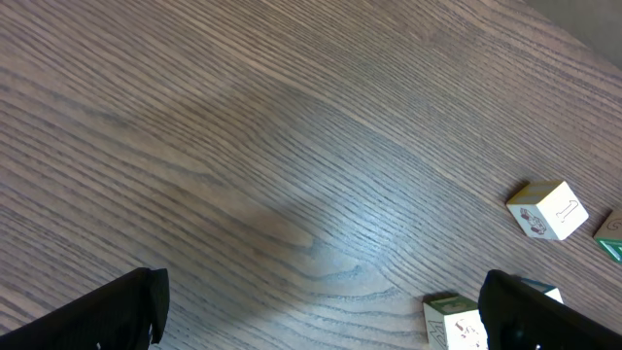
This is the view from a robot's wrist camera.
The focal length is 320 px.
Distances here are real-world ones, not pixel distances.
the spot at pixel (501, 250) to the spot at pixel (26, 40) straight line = 36.6 centimetres
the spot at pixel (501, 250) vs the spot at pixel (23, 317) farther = the spot at pixel (501, 250)
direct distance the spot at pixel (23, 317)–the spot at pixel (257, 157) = 17.2 centimetres
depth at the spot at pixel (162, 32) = 22.1 centimetres
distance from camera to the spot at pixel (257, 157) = 22.1 centimetres
